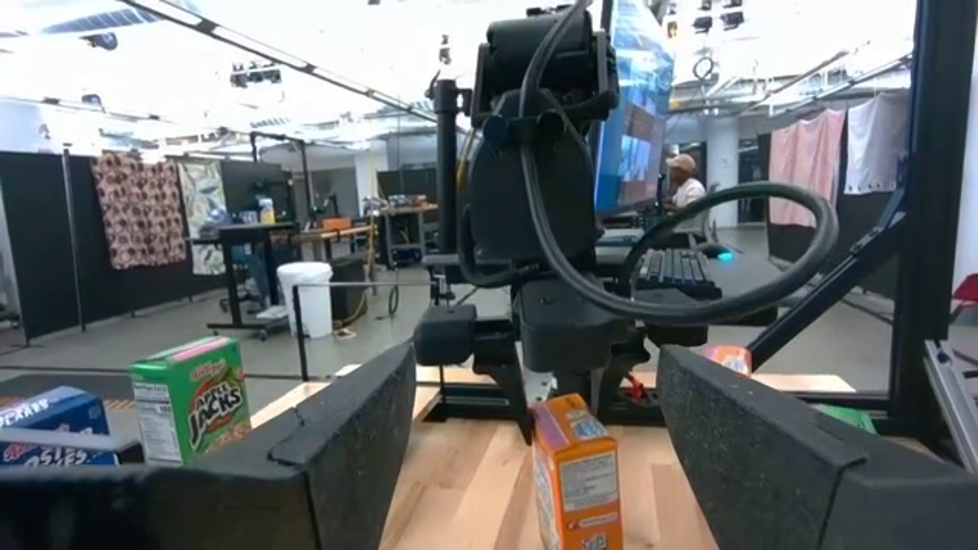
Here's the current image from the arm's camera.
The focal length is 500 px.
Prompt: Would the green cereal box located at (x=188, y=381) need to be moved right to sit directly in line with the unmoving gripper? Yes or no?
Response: Yes

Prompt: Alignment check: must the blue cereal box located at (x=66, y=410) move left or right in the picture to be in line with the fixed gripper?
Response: right

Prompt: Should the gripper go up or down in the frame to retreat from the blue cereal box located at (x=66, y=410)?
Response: up

